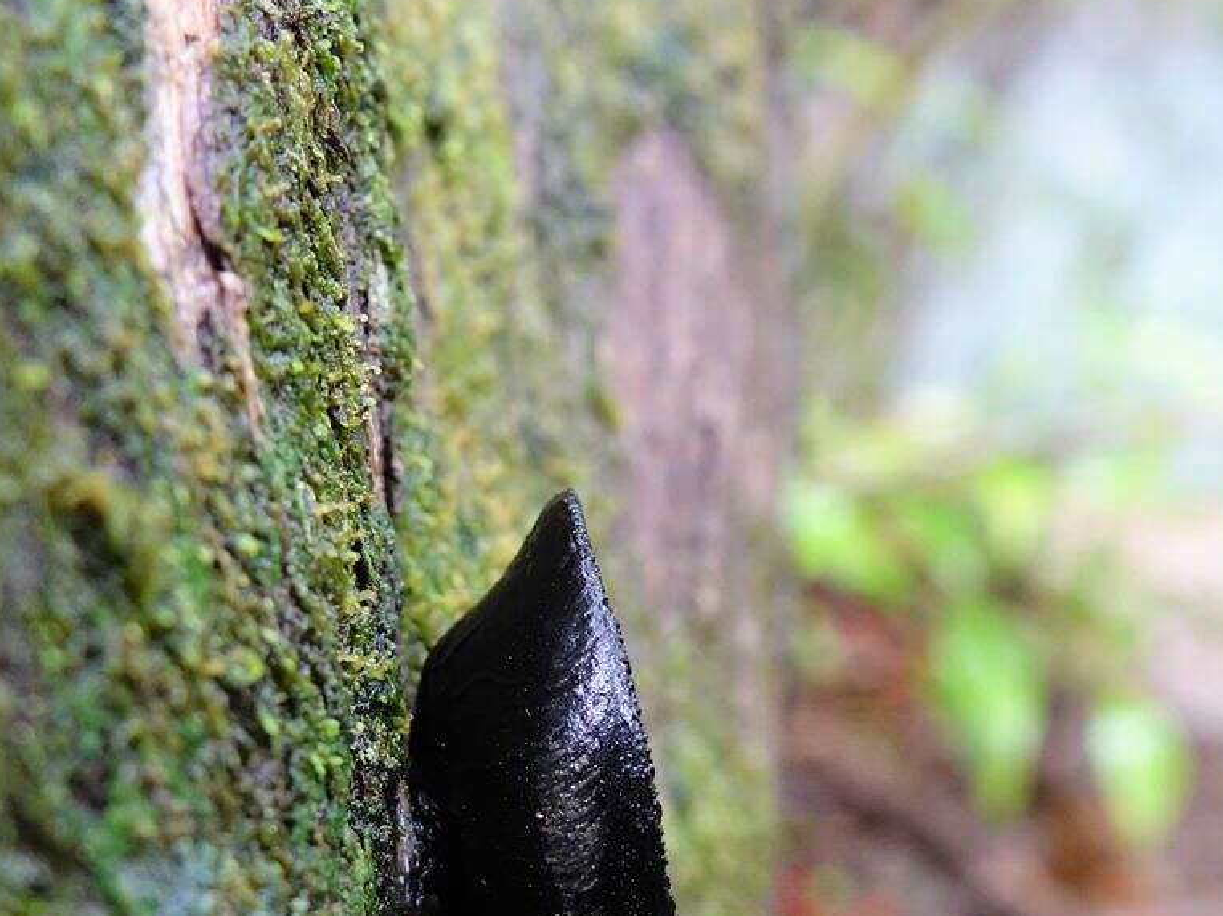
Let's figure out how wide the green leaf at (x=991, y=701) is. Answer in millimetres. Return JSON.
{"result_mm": 31}

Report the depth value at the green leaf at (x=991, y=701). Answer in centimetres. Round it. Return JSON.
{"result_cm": 65}

